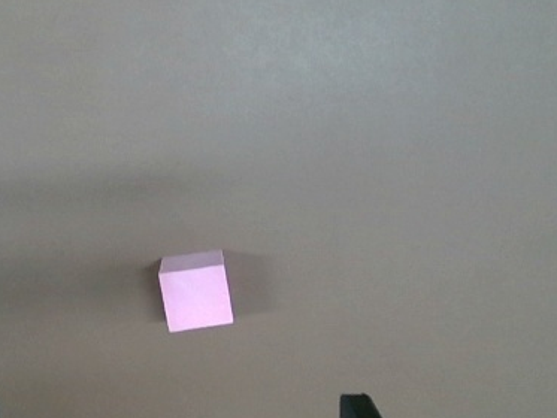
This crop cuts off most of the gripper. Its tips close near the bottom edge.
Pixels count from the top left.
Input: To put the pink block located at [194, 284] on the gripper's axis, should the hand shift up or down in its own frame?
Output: down
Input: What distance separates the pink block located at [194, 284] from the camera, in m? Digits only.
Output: 0.548
